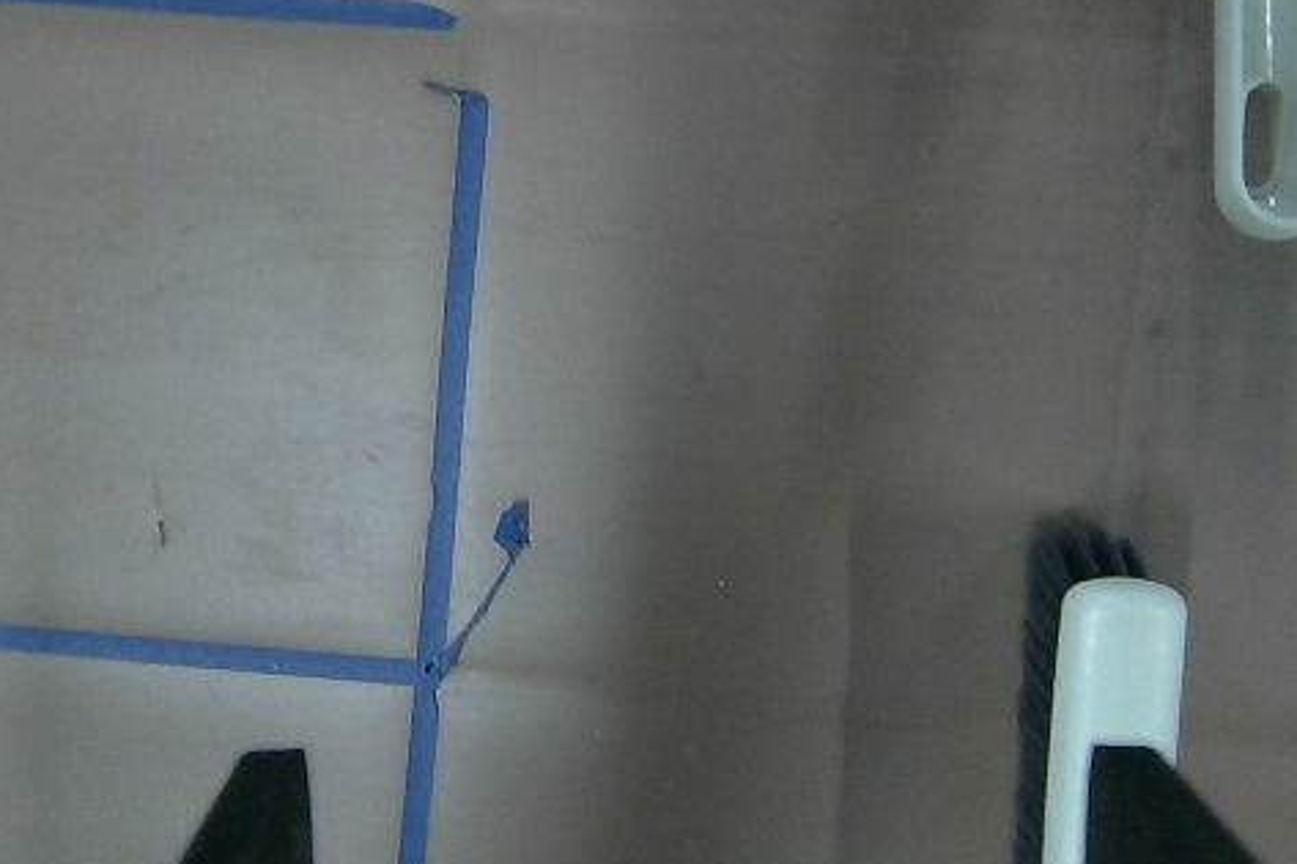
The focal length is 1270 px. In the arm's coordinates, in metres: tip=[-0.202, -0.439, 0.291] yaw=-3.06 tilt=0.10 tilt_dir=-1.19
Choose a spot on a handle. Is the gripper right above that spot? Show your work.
Handle: pixel (1276, 91)
Where the gripper would land: (677, 465)
Error right in the picture ≈ 0.173 m
Error up in the picture ≈ 0.116 m
Picture right, in the arm's axes = (cos(yaw), sin(yaw)) = (cos(-3.06), sin(-3.06)) = (-0.997, -0.082)
Picture up, in the arm's axes = (-sin(yaw), cos(yaw)) = (0.082, -0.997)
Move = error right × picture right + error up × picture up = 0.173 × (-0.997, -0.082) + 0.116 × (0.082, -0.997) = (-0.163, -0.130) m
New position = tip + move = (-0.202, -0.439) + (-0.163, -0.130) = (-0.365, -0.569) m
Distance to move = √((-0.163)² + (-0.130)²) = 0.208 m
Lined up (within 0.02 m)? 0.208 ≥ 0.02, so no
